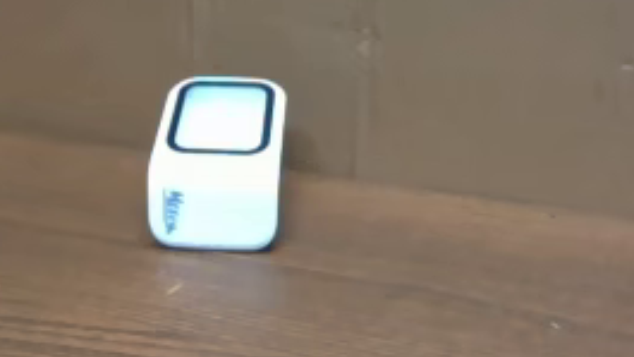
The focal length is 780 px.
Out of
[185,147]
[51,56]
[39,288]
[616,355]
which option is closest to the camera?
[616,355]

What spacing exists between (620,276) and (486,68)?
0.183 m

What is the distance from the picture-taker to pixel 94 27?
2.261 ft

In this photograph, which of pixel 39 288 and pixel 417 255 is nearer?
pixel 39 288

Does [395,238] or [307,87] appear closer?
[395,238]

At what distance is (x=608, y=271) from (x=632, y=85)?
0.465 ft

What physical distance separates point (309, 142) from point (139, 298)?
24.4 centimetres

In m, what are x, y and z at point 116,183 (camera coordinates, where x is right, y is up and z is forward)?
(-0.169, -0.004, 0.641)

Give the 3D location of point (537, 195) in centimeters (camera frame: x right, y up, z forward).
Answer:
(17.4, -1.4, 63.0)

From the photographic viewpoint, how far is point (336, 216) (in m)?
0.597

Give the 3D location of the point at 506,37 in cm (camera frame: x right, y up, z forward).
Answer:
(14.0, 10.5, 59.3)

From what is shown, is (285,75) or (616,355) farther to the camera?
(285,75)

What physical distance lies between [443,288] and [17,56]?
467mm

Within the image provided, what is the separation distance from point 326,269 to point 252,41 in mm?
226

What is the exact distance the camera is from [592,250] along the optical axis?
56.2cm

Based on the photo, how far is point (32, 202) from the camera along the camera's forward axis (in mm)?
601

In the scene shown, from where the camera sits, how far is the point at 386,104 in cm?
63.8

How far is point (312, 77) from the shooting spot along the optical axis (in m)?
0.648

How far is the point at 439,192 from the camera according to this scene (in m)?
0.643

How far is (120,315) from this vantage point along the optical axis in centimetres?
45.9

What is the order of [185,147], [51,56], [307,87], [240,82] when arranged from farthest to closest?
[51,56] → [307,87] → [240,82] → [185,147]

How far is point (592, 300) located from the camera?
497 mm

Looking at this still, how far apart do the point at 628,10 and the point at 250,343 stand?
0.354 m
